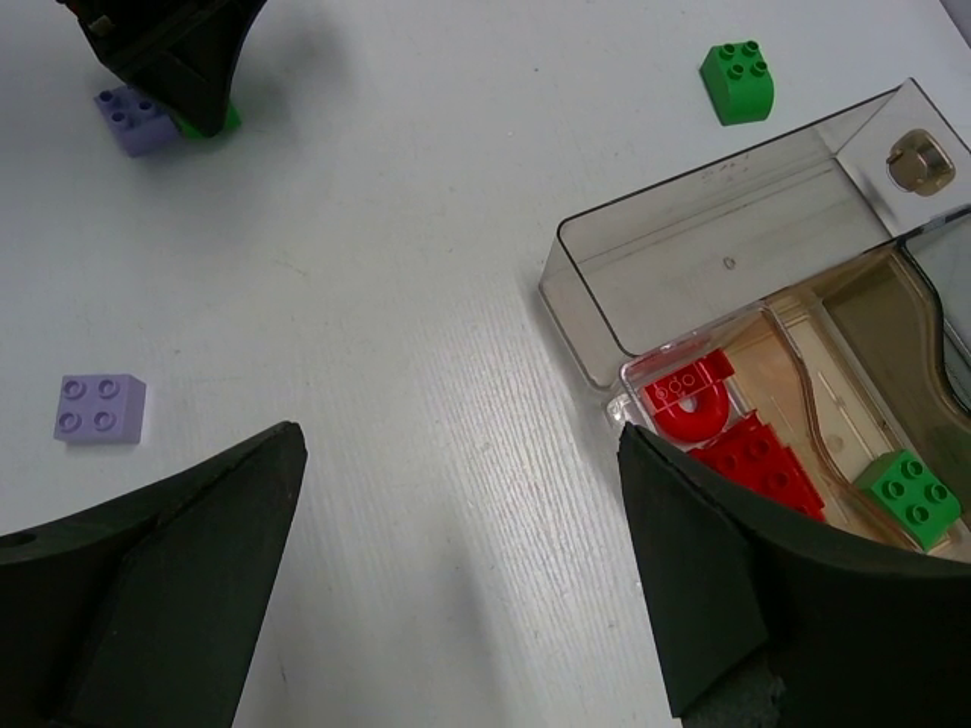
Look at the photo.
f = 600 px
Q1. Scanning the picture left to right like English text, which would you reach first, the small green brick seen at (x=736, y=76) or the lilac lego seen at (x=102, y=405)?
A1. The lilac lego.

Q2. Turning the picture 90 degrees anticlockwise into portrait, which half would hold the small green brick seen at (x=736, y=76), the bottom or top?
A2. Top.

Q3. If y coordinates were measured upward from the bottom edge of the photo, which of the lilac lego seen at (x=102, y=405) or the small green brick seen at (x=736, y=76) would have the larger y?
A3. The small green brick.

